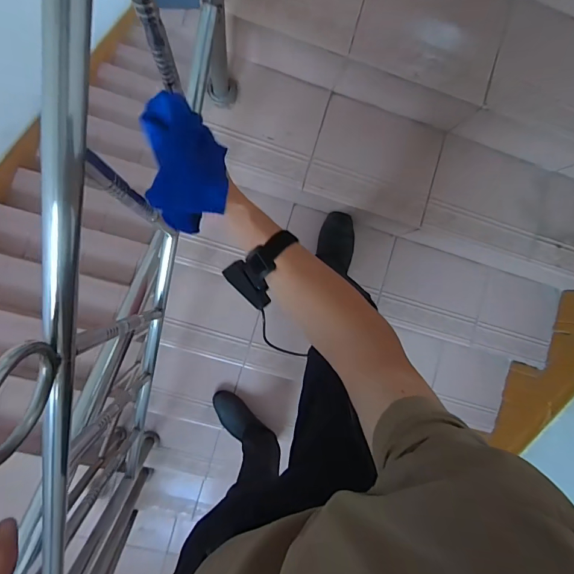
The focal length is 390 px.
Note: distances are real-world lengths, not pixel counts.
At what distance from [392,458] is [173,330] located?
0.974 m

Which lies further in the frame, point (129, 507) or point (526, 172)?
point (129, 507)

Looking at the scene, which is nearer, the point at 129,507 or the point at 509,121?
the point at 509,121

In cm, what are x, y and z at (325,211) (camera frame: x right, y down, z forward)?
(10.4, -19.8, 101.9)

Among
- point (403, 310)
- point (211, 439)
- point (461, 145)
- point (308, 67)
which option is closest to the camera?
point (308, 67)

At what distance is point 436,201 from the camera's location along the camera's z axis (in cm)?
93.5

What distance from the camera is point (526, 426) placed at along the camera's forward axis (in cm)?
111.4

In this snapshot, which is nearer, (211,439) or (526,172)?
(526,172)

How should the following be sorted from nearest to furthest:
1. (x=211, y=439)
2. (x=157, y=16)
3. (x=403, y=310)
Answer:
(x=157, y=16), (x=403, y=310), (x=211, y=439)

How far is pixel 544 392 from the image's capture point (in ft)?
3.575

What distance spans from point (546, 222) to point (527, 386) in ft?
1.612

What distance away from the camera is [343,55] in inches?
30.60

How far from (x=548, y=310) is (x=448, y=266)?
0.341 metres

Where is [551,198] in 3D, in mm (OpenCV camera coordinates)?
(649, -218, 944)

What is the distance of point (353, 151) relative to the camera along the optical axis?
2.940 ft

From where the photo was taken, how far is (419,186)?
3.022 ft

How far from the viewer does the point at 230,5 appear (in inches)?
28.24

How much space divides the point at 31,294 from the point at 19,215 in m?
0.430

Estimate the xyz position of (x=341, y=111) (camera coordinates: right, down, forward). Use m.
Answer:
(0.128, -0.407, 0.898)

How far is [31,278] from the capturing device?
7.051 ft

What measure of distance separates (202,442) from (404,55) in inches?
52.12

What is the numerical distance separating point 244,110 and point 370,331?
0.660m

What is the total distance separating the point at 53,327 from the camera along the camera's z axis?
372 millimetres
